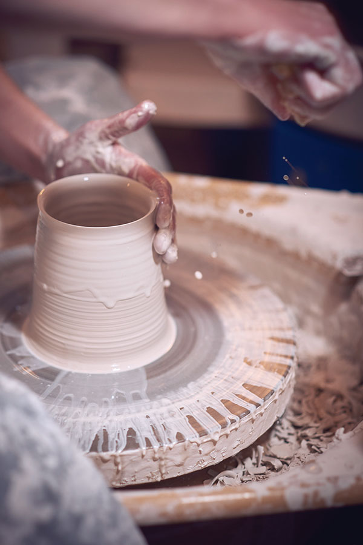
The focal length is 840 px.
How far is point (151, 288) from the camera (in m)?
0.714
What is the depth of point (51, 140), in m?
0.860
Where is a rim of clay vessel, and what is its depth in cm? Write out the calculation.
Pixel: (95, 198)
Edges: (37, 202), (156, 200)
Apparent size = √((156 - 37)² + (202 - 200)²) = 119 px
Physical size ≈ 10.7 cm
Depth = focal length × physical size / apparent size = 840 × 10.7 / 119 = 75.5 cm
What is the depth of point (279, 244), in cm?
95.8
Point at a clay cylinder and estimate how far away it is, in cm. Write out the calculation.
Pixel: (97, 277)
Edges: (94, 174), (101, 372)
Apparent size = √((101 - 94)² + (372 - 174)²) = 198 px
Physical size ≈ 16.7 cm
Depth = focal length × physical size / apparent size = 840 × 16.7 / 198 = 70.8 cm
